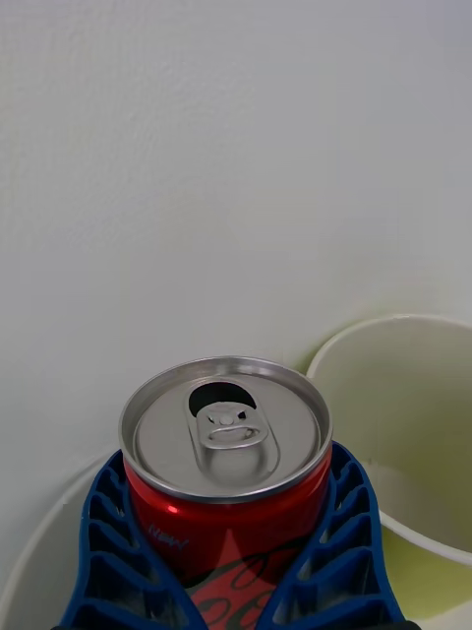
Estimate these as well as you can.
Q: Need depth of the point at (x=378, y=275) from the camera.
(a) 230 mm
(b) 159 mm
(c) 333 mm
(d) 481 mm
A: (c) 333 mm
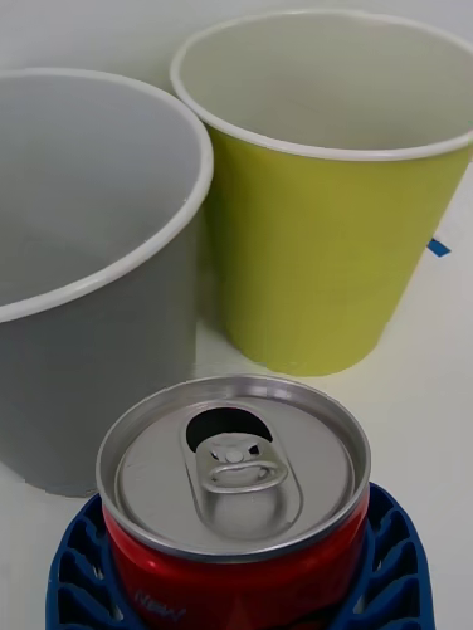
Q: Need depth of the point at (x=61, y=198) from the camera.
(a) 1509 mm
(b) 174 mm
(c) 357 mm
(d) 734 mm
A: (c) 357 mm
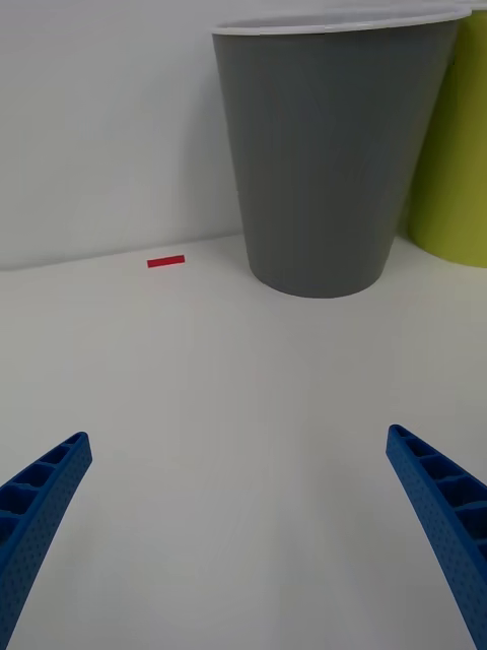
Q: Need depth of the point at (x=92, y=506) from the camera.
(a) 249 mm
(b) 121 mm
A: (a) 249 mm
